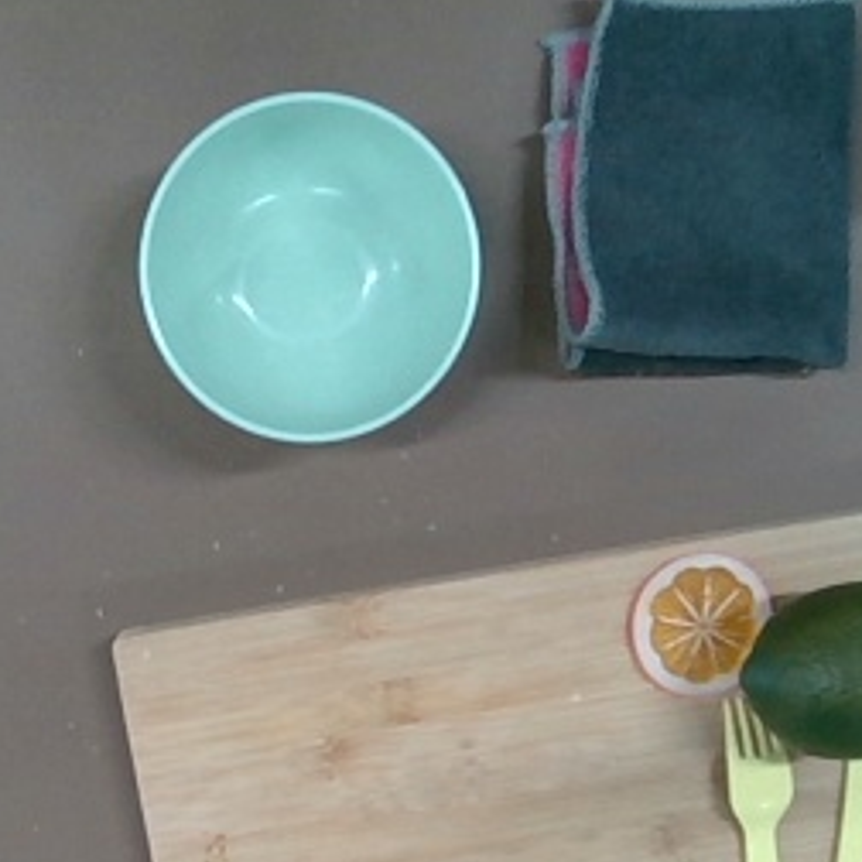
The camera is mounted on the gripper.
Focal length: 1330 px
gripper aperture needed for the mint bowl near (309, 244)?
around 0.119 m
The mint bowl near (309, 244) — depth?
around 0.501 m
